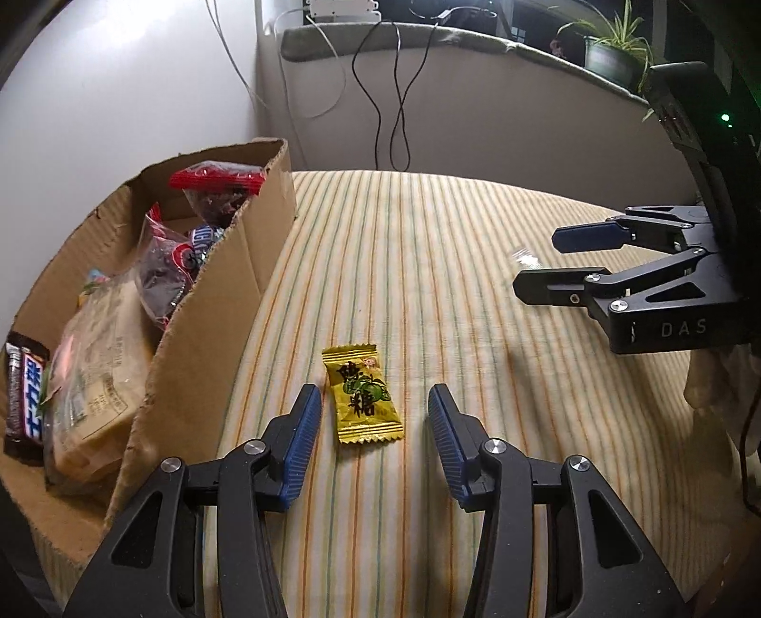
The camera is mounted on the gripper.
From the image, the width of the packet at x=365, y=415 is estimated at 0.023 meters.
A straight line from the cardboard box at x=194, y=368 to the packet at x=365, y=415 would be 0.071 meters long.
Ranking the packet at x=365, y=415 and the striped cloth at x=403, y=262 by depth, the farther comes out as the striped cloth.
